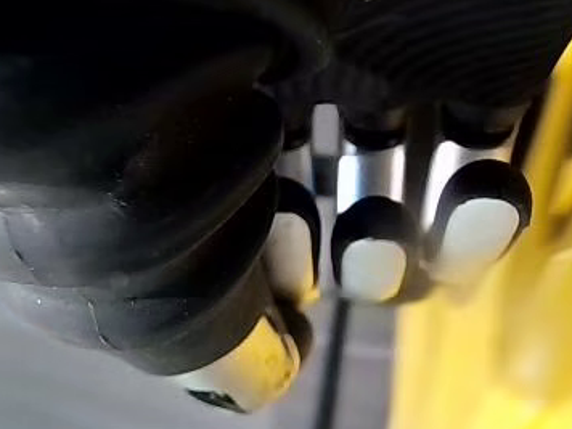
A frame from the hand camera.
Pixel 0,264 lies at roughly 6.5 centimeters from the camera.
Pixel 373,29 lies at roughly 7.7 centimeters from the camera.
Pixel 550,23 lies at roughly 7.9 centimeters from the camera.
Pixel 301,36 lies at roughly 6.5 centimeters from the camera.
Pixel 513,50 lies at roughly 8.3 centimeters from the camera.
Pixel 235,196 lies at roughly 7.2 centimeters from the camera.
